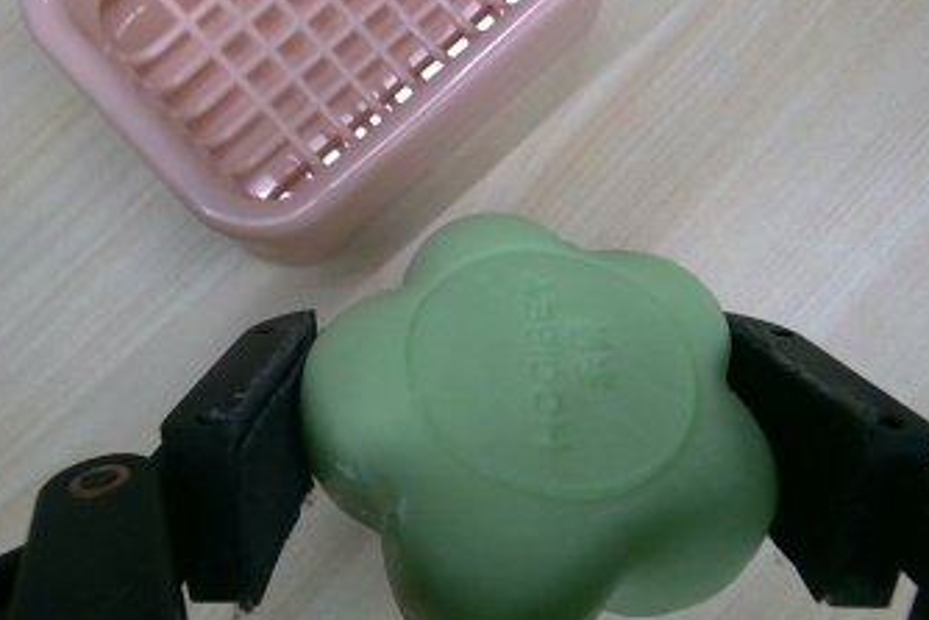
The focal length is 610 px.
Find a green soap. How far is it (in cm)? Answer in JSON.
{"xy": [532, 432], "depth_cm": 7.3}
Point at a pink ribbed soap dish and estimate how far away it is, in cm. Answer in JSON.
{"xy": [290, 90], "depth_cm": 14.9}
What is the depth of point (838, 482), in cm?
7.0
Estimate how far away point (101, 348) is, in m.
0.154
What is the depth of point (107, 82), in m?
0.121
